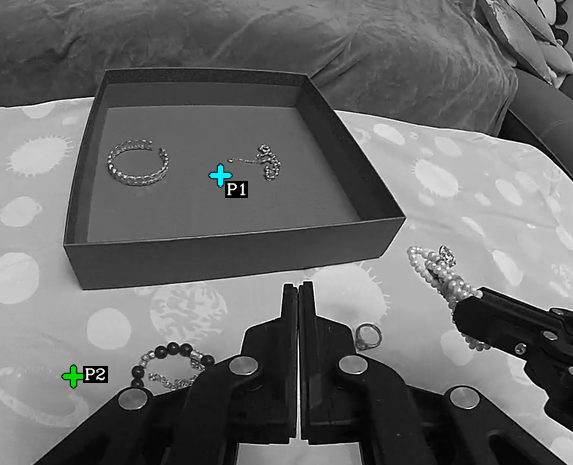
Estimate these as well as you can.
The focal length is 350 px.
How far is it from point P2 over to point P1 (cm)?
approx. 21.6 centimeters
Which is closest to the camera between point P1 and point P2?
point P2
